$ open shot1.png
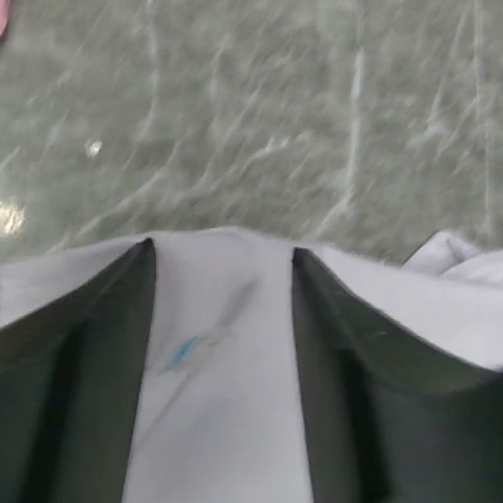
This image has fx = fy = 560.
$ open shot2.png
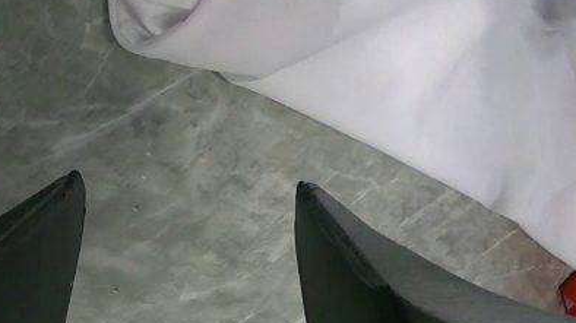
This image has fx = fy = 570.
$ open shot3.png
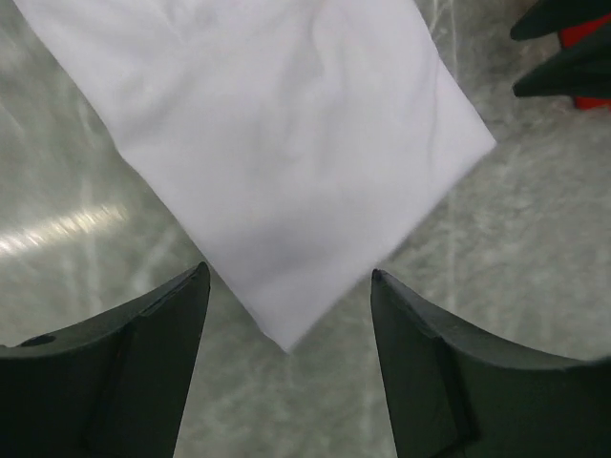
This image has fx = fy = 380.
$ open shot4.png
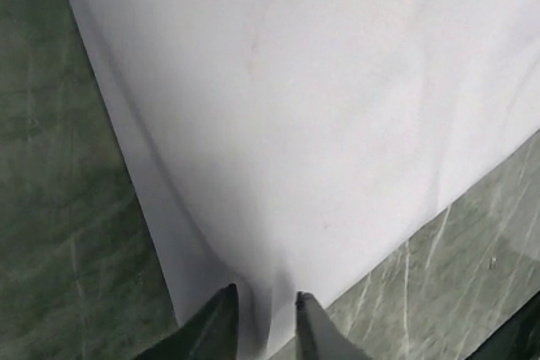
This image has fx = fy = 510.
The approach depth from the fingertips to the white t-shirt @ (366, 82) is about 53 mm.
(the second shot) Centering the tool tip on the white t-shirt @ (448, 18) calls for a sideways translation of 112 mm right.
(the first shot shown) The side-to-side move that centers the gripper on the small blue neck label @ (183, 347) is 23 mm left.
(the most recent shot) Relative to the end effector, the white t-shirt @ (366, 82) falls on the right.
